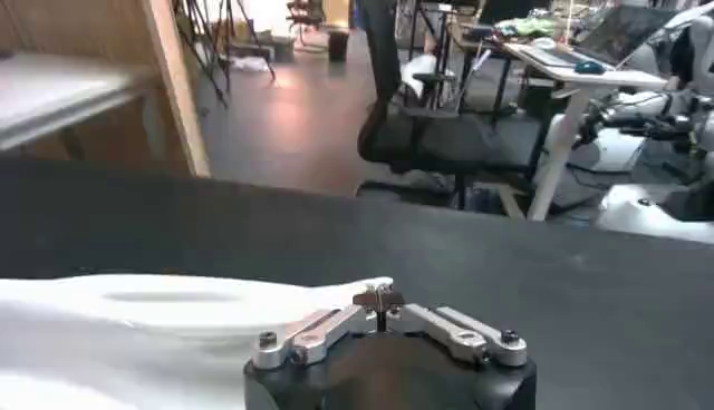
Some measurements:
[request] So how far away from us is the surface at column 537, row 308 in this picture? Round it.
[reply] ~35 centimetres
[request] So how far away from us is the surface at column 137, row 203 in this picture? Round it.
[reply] ~46 centimetres
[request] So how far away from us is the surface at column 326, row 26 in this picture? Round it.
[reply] ~574 centimetres
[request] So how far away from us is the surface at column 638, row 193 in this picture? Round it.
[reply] ~157 centimetres
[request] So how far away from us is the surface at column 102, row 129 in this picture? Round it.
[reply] ~108 centimetres
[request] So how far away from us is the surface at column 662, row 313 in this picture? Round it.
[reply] ~35 centimetres
